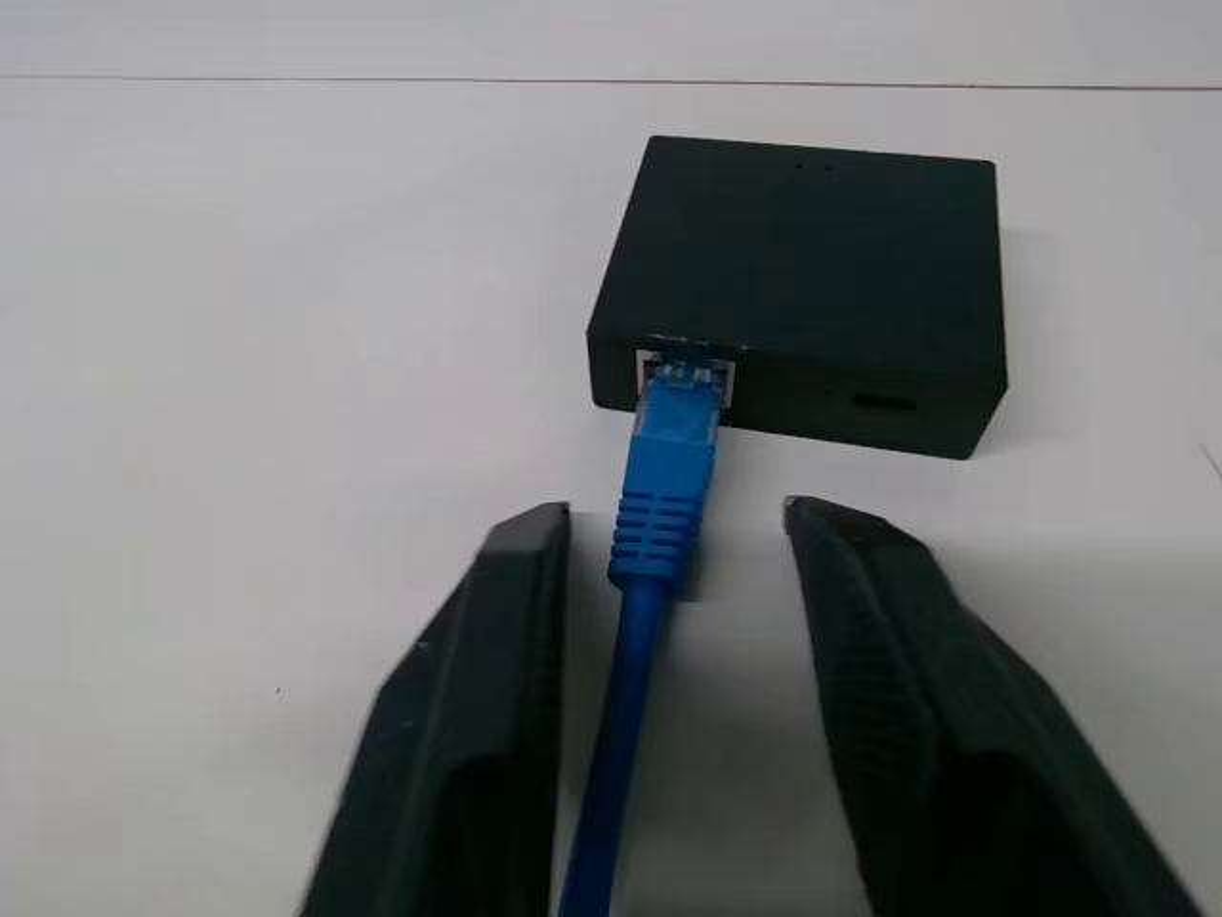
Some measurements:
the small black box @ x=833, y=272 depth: 10.8 centimetres
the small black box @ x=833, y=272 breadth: 5.5 centimetres
